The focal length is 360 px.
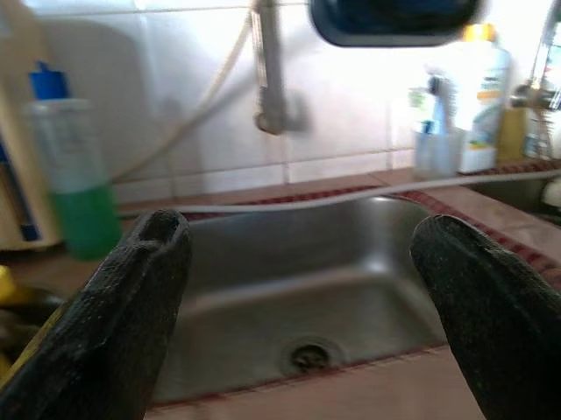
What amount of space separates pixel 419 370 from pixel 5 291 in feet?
0.949

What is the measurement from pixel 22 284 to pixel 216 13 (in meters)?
0.415

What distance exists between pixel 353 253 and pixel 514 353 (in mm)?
504

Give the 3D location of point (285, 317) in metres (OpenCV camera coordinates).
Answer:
(0.005, 0.157, 0.511)

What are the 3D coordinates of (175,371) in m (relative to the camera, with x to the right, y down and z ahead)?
(-0.128, 0.196, 0.420)

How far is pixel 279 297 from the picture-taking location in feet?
1.784

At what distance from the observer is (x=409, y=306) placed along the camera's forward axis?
1.628ft

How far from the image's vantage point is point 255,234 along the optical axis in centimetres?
51.7

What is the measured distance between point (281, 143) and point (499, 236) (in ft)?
1.106

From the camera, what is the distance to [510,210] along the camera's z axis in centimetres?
42.9

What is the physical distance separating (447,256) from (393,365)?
0.534ft

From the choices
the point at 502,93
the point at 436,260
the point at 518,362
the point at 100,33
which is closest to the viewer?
the point at 518,362

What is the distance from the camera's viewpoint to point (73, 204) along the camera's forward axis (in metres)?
0.356

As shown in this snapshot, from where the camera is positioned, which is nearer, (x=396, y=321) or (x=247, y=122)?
(x=396, y=321)

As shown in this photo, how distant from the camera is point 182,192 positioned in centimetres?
56.2

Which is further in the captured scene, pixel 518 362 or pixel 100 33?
pixel 100 33

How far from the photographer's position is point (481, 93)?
1.734 ft

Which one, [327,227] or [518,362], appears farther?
[327,227]

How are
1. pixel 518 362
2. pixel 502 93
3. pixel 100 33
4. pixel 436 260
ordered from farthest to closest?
1. pixel 502 93
2. pixel 100 33
3. pixel 436 260
4. pixel 518 362

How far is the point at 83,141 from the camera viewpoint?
349 millimetres

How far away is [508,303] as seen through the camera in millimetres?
65

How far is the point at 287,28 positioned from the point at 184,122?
8.11 inches

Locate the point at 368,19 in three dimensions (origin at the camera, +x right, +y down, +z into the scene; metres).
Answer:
(0.125, -0.273, 0.498)
